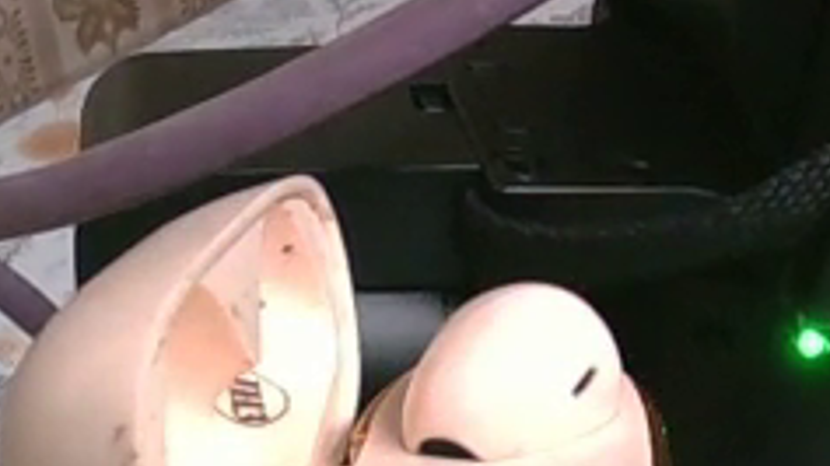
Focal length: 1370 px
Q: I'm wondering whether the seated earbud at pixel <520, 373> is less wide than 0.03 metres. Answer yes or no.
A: yes
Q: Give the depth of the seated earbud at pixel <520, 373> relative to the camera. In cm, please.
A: 9.5 centimetres
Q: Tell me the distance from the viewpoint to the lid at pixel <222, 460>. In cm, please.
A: 9.1 centimetres
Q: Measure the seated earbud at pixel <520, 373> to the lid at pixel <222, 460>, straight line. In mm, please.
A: 21 millimetres
